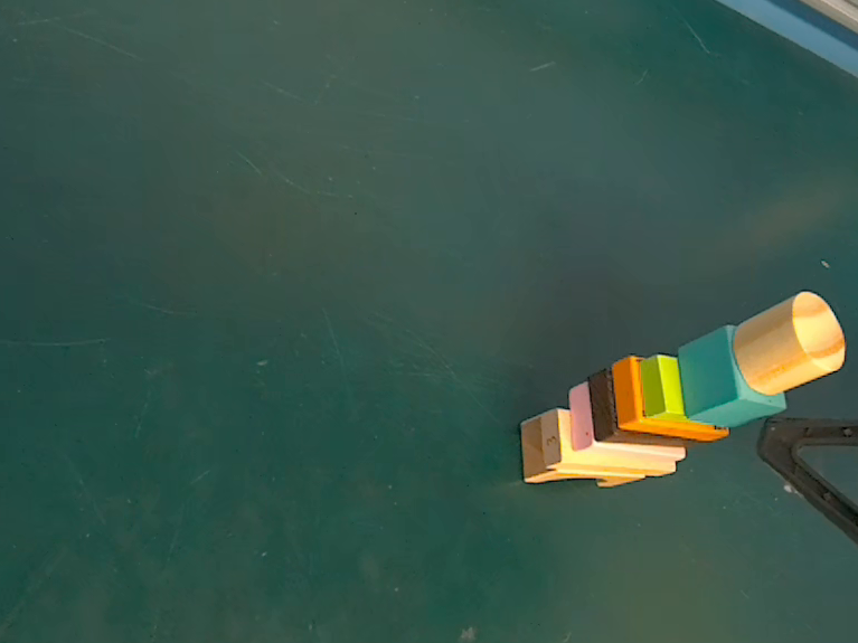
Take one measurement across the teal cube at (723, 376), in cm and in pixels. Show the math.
Real span ≈ 3.9 cm
Edge pixels: (706, 333), (743, 424)
Span in pixels = √((743 − 706)² + (424 − 333)²) = 98 px
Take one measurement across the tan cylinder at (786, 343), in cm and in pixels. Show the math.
Real span ≈ 2.9 cm
Edge pixels: (770, 309), (806, 382)
Span in pixels = √((806 − 770)² + (382 − 309)²) = 81 px
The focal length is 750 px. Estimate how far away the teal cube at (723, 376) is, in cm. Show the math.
Depth = focal length × real span ÷ span in pixels = 750 × 3.9 ÷ 98 = 29.8 cm
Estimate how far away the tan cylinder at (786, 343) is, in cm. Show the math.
Depth = focal length × real span ÷ span in pixels = 750 × 2.9 ÷ 81 = 26.9 cm
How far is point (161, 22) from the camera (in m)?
0.350
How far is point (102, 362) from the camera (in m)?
0.293
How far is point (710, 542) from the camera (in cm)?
44.8
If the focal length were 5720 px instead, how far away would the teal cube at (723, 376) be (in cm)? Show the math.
Depth = focal length × real span ÷ span in pixels = 5720 × 3.9 ÷ 98 = 227.6 cm
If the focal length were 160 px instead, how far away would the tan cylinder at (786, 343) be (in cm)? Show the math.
Depth = focal length × real span ÷ span in pixels = 160 × 2.9 ÷ 81 = 5.7 cm
